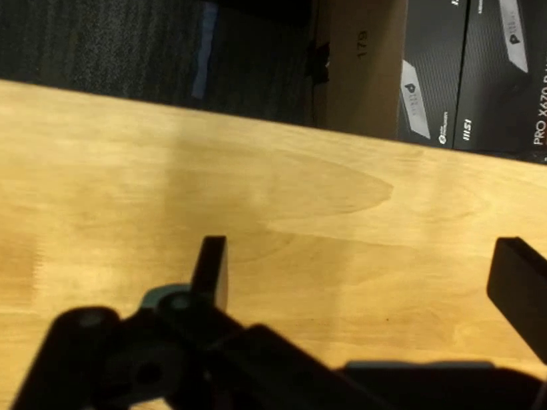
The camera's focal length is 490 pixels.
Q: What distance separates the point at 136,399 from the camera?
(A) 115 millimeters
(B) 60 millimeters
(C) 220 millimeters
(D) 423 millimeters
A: A
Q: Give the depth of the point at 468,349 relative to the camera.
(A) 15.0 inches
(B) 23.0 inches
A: A
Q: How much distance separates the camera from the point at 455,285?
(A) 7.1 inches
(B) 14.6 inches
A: B
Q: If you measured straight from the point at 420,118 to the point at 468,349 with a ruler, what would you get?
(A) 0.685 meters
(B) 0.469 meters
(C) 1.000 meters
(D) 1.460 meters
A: A
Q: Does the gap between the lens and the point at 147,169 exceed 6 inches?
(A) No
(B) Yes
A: B
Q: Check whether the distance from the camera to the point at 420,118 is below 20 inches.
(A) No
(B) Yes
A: A
